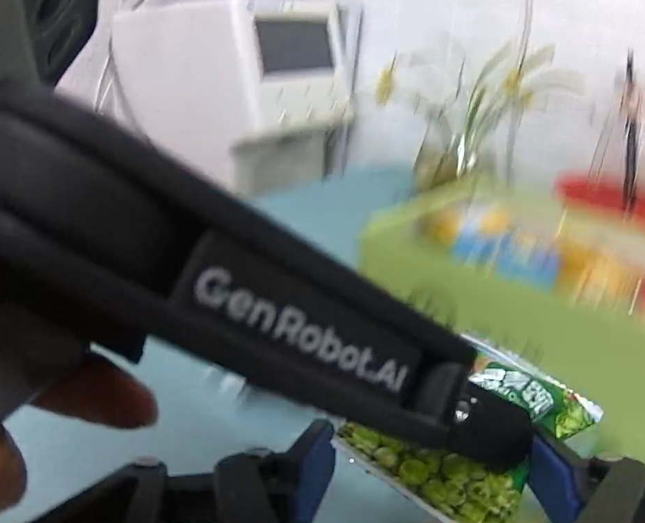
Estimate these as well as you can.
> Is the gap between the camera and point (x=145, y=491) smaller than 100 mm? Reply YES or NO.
YES
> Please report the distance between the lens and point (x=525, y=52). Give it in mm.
about 642 mm
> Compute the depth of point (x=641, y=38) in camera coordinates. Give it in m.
about 0.527 m
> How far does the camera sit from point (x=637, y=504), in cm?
about 6.5 cm
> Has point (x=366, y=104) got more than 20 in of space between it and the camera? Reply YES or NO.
YES
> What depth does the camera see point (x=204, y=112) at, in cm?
about 75.8 cm
